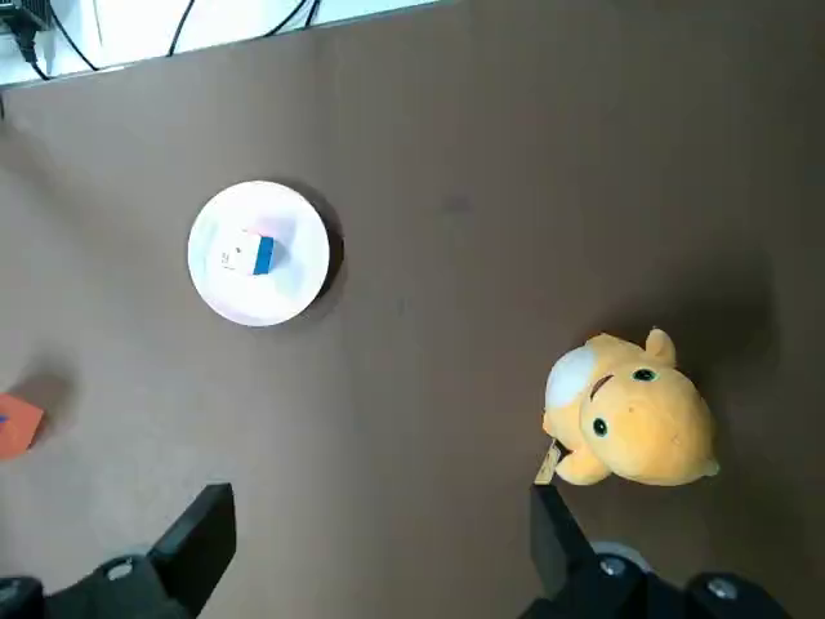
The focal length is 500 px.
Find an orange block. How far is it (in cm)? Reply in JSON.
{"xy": [21, 418], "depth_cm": 63.5}
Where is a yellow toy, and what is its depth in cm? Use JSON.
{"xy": [628, 415], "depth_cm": 42.4}
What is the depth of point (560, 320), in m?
0.64
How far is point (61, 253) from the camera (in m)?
0.66
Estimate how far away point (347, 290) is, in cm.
64.7
